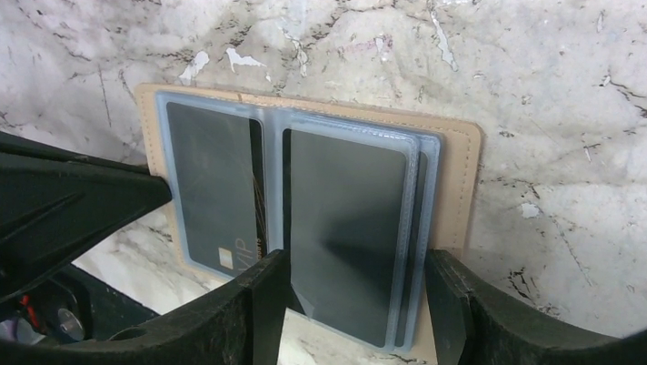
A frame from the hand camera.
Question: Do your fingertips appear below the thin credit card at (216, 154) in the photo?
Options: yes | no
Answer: yes

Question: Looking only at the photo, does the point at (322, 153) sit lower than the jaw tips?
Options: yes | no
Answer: no

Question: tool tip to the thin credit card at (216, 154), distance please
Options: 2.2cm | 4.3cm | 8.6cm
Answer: 8.6cm

